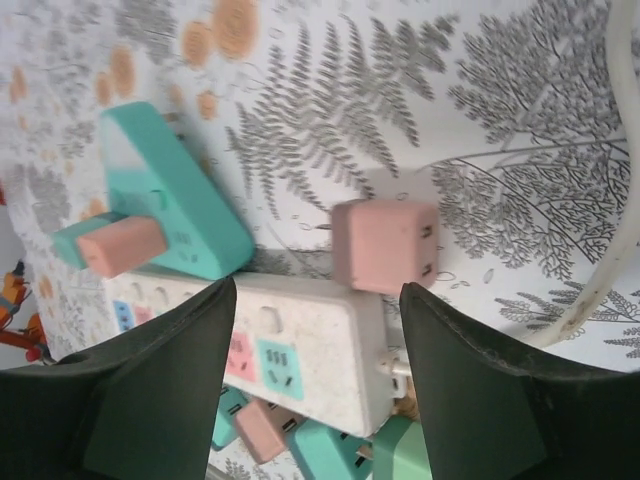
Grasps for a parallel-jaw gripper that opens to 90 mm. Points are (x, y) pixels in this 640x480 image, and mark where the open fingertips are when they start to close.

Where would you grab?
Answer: [[328, 219], [473, 264]]

